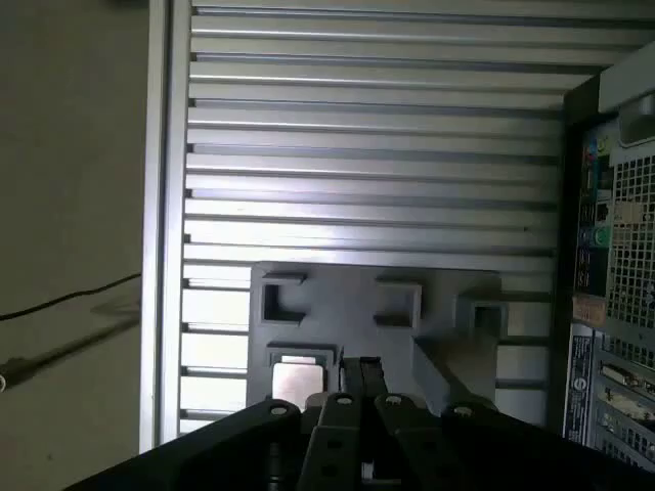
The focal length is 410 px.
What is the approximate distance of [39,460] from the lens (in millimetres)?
1236

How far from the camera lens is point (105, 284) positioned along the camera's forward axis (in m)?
1.191

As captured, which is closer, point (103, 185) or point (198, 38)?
point (198, 38)

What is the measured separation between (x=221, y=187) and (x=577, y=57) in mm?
327

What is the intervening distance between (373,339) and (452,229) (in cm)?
11.8

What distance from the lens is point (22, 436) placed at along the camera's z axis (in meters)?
1.228

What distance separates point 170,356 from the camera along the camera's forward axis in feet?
1.185

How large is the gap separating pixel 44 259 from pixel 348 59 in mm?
1211

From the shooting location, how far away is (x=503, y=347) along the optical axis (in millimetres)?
356

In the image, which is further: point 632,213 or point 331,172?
point 331,172

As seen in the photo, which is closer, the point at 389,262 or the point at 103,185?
the point at 389,262

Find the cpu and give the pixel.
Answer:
[298,380]

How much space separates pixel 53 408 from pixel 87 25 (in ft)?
3.765

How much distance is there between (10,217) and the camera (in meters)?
1.178

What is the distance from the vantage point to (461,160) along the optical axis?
0.350m

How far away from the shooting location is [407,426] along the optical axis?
10.1 centimetres

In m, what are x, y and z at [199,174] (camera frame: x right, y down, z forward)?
(-0.114, -0.067, 0.355)

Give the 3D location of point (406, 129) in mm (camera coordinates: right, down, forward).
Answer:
(68, -105, 350)
